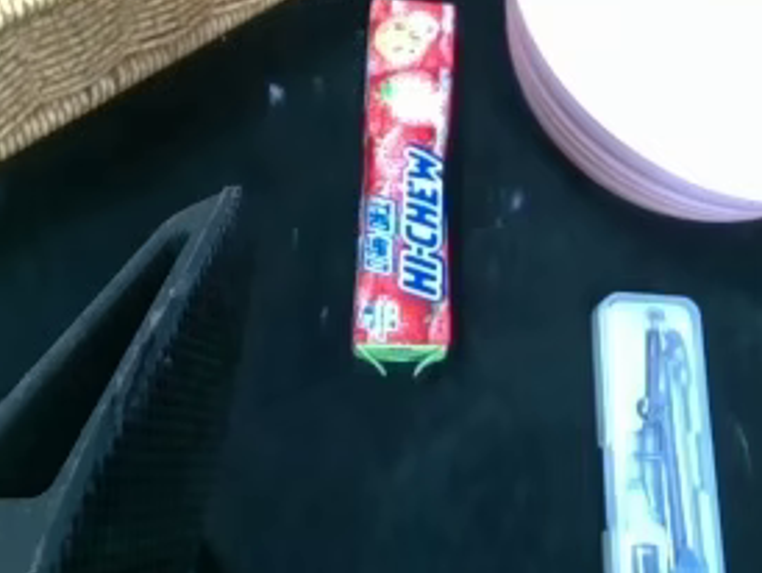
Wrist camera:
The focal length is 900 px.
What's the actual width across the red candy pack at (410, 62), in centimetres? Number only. 2.5
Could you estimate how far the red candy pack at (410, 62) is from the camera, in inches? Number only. 11.9
